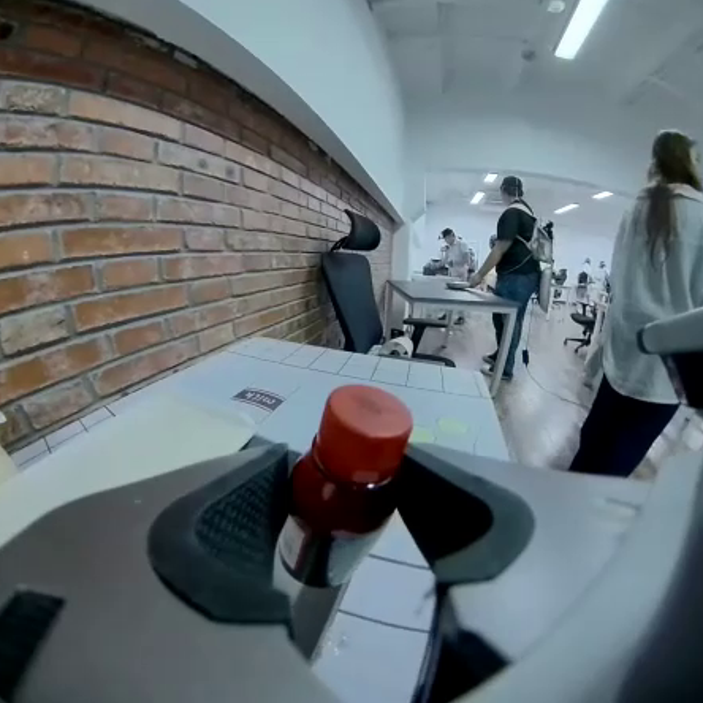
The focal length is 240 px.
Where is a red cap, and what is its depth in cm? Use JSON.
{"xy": [364, 431], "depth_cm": 8.1}
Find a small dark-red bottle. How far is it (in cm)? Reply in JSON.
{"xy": [342, 499], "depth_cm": 8.5}
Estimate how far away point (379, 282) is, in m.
2.219
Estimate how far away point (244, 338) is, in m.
0.664
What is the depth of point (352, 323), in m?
1.020
